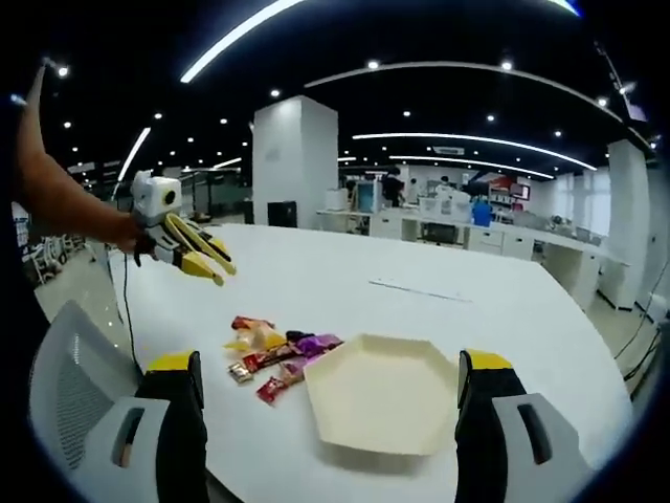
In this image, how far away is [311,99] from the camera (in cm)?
282.5

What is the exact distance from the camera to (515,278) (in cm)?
60.8

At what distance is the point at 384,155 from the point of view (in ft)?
18.865

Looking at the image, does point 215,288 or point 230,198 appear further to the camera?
point 230,198

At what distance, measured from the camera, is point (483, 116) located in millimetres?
2877

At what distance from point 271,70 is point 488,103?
3.496m

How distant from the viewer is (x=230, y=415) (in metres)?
0.201

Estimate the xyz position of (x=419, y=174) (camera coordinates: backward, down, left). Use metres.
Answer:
(-5.800, -2.389, -2.584)

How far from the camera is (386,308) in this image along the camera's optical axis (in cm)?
47.9

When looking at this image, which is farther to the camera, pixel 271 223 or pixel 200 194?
pixel 200 194

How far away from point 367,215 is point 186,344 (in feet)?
7.933

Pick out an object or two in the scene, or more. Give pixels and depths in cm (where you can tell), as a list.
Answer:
- empty cream hexagonal tray [383, 392]: 24.7 cm
- thin white strip [420, 290]: 56.1 cm
- grey mesh chair [73, 387]

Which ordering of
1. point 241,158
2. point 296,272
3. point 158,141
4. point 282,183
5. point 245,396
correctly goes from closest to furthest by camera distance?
point 245,396 → point 296,272 → point 282,183 → point 158,141 → point 241,158

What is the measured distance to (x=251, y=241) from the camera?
1169mm

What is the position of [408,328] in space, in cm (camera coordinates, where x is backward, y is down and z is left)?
(-40.0, 14.3, -15.3)

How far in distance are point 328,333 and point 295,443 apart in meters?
0.205

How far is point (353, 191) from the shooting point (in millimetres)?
2751

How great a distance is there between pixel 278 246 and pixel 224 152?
17.825 ft
